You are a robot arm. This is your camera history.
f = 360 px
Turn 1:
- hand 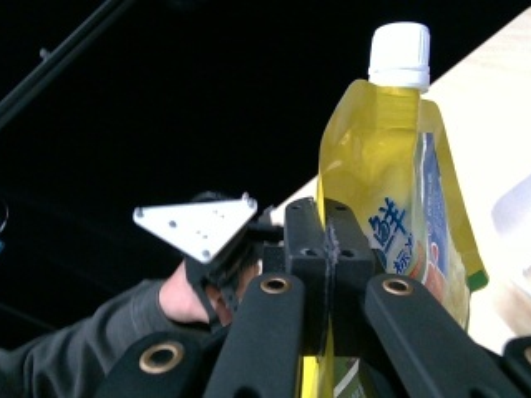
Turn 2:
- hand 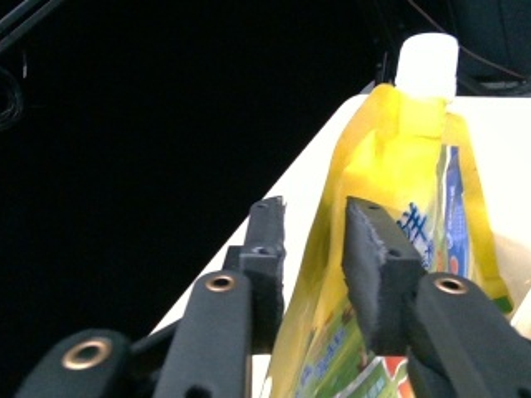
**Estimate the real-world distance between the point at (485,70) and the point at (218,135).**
971 mm.

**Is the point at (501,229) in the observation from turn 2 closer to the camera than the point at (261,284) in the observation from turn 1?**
Nope.

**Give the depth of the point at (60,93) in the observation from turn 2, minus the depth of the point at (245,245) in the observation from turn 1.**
481 mm.

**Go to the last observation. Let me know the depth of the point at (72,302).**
930 mm.

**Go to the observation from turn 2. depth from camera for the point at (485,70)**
1235 mm.

